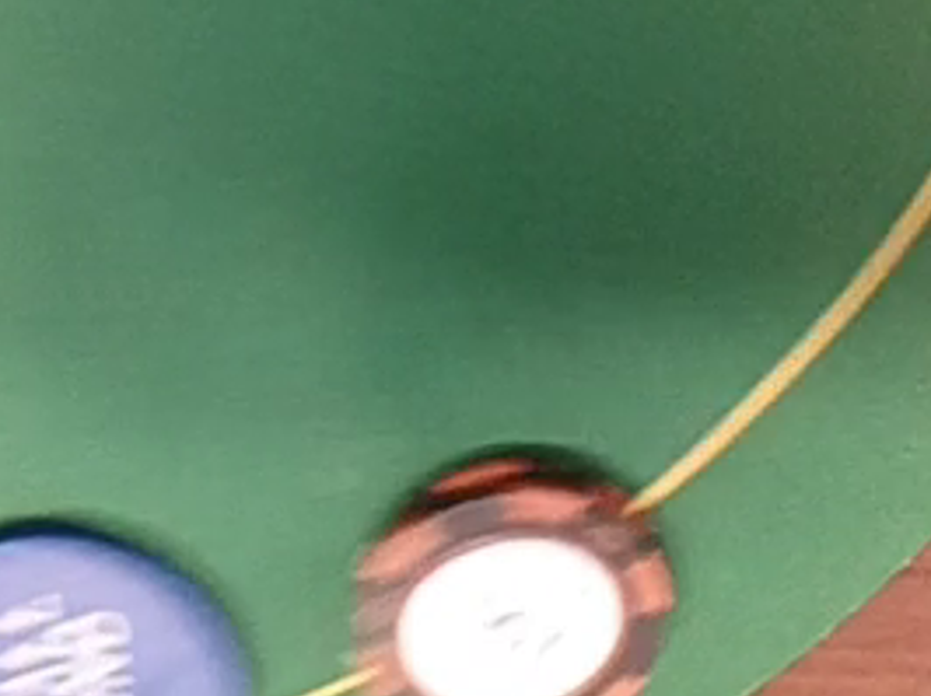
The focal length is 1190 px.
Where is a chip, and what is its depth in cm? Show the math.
Position in the image: (512, 606)
Edge pixels: (358, 652), (661, 551)
Span in the image = √((661 - 358)² + (652 - 551)²) = 319 px
Real span ≈ 4.2 cm
Depth = focal length × real span / span in the image = 1190 × 4.2 / 319 = 15.7 cm
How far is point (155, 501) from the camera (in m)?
0.15
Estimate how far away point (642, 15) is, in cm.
14.2
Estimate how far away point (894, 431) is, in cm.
15.6
